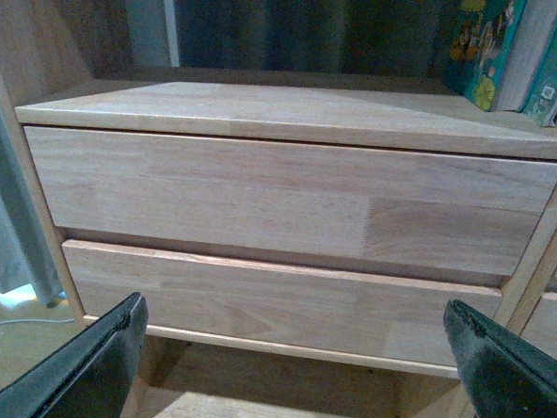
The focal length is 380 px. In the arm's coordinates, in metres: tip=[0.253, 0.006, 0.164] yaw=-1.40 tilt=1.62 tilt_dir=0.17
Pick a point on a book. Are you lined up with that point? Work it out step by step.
Book: at (545, 101)
Spot straight below the gripper: (287, 399)
Gap right in the image ~ 0.271 m
Gap up in the image ~ 0.299 m
Image right, in the arm's axes = (cos(yaw), sin(yaw)) = (cos(-1.40), sin(-1.40)) = (0.170, -0.985)
Image up, in the arm's axes = (-sin(yaw), cos(yaw)) = (0.985, 0.170)
Move = gap right * image right + gap up * image up = 0.271 * (0.170, -0.985) + 0.299 * (0.985, 0.170) = (0.341, -0.216) m
Goal = tip + move = (0.253, 0.006) + (0.341, -0.216) = (0.594, -0.210) m
Length of the move = sqrt(0.341**2 + (-0.216)**2) = 0.404 m
Lined up (within 0.02 m)? 0.404 >= 0.02, so no
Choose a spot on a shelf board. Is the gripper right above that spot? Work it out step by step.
Shelf board: at (396, 113)
Spot straight below the gripper: (287, 399)
Gap right in the image ~ 0.137 m
Gap up in the image ~ 0.328 m
Image right, in the arm's axes = (cos(yaw), sin(yaw)) = (cos(-1.40), sin(-1.40)) = (0.170, -0.985)
Image up, in the arm's axes = (-sin(yaw), cos(yaw)) = (0.985, 0.170)
Move = gap right * image right + gap up * image up = 0.137 * (0.170, -0.985) + 0.328 * (0.985, 0.170) = (0.346, -0.079) m
Goal = tip + move = (0.253, 0.006) + (0.346, -0.079) = (0.599, -0.073) m
Length of the move = sqrt(0.346**2 + (-0.079)**2) = 0.355 m
Lined up (within 0.02 m)? 0.355 >= 0.02, so no
